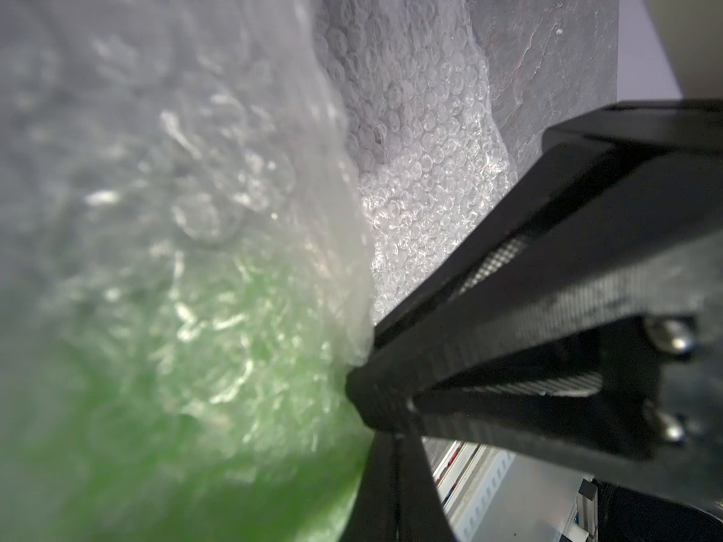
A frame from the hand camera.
What's the depth to the spot at <360, 512>? Answer in mm. 62
Calculate the distance from the spot at <438, 473> to the spot at <373, 105>. Answer in mm. 257
How far off is the spot at <394, 50> from whoever took this picture? Answer in mm. 156
Tell me whether the spot at <438, 473> is closer to the camera than the spot at <373, 105>. (yes/no) No
